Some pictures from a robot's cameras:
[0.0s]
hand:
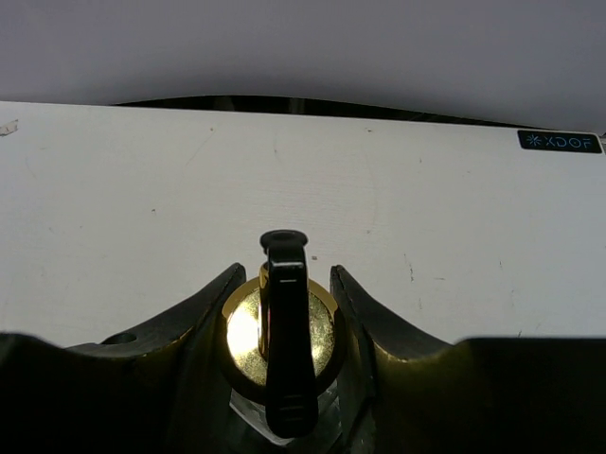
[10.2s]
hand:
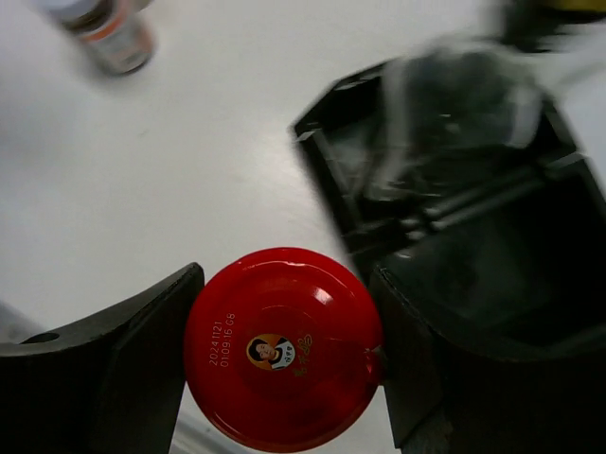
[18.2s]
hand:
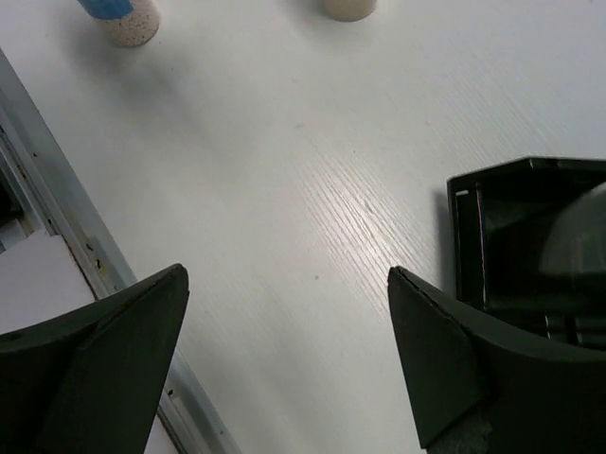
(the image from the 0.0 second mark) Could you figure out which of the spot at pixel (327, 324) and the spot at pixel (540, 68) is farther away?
the spot at pixel (540, 68)
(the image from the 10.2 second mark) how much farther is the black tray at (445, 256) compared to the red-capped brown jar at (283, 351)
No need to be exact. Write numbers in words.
eight inches
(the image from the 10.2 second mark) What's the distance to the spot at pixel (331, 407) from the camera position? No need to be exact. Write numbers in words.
four inches
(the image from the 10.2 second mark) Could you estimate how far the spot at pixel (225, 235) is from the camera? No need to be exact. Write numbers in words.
thirteen inches
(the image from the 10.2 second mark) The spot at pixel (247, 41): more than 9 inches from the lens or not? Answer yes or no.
yes
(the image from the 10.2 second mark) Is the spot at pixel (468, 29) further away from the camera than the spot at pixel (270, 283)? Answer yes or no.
yes
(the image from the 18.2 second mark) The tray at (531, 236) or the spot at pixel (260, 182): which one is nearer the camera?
the tray at (531, 236)
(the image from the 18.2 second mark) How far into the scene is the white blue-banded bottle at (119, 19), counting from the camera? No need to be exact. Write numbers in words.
thirteen inches
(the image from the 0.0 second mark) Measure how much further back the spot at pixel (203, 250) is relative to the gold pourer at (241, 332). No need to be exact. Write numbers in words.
thirteen inches
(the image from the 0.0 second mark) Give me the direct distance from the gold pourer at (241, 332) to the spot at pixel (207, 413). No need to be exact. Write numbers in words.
one inch
